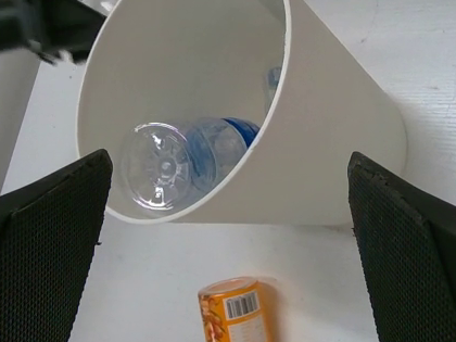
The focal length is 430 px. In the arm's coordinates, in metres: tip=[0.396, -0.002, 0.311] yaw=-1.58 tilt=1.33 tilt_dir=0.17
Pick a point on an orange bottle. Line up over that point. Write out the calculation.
Orange bottle: at (236, 326)
Spot straight below the gripper: (441, 234)
Gap right in the image ≈ -0.182 m
Gap up in the image ≈ -0.079 m
Image right, in the arm's axes = (cos(yaw), sin(yaw)) = (cos(-1.58), sin(-1.58)) = (-0.009, -1.000)
Image up, in the arm's axes = (-sin(yaw), cos(yaw)) = (1.000, -0.009)
Move = gap right × image right + gap up × image up = -0.182 × (-0.009, -1.000) + (-0.079) × (1.000, -0.009) = (-0.077, 0.183) m
New position = tip + move = (0.396, -0.002) + (-0.077, 0.183) = (0.319, 0.181) m
Length of the move = √((-0.077)² + 0.183²) = 0.199 m
Lined up before moving (within 0.02 m)? 0.199 ≥ 0.02, so no
